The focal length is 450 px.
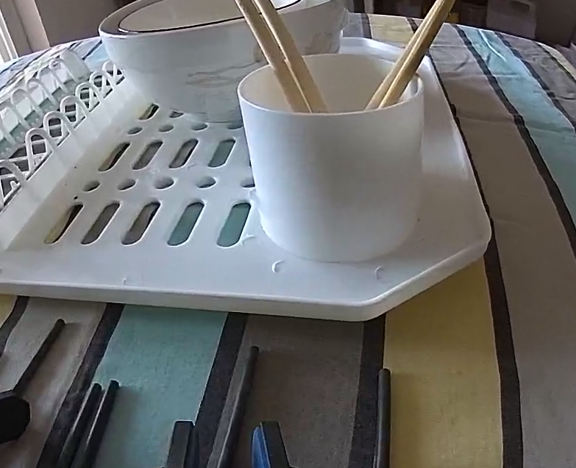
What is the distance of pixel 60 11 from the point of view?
3.381 ft

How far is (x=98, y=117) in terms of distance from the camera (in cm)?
28.5

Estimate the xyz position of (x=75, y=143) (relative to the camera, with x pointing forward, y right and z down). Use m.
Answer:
(0.261, -0.130, -0.062)

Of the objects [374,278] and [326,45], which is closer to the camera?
[374,278]

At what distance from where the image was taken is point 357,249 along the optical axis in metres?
0.166

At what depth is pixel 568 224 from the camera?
0.205 m

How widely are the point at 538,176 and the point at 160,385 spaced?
9.01 inches

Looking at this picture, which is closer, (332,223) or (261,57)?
(332,223)

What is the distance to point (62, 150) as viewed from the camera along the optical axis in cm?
24.8

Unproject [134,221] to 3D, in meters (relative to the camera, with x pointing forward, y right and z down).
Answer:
(0.207, -0.072, -0.008)

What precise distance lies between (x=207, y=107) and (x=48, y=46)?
108.0cm

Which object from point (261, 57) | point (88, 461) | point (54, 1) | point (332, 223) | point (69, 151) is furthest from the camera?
point (54, 1)

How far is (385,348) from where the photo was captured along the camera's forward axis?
156 millimetres

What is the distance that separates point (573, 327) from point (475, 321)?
0.154ft

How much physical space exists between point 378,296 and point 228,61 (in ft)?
0.465

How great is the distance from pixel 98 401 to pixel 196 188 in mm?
117

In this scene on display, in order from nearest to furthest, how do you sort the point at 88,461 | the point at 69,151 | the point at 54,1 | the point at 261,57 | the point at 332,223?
the point at 88,461
the point at 332,223
the point at 261,57
the point at 69,151
the point at 54,1

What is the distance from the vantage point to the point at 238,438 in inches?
5.18

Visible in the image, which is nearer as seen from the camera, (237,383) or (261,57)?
(237,383)

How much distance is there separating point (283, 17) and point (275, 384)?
0.169 metres

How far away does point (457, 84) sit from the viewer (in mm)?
327

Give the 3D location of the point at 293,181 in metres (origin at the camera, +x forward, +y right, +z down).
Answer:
(0.154, 0.002, -0.018)

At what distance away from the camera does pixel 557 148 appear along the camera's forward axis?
0.261m
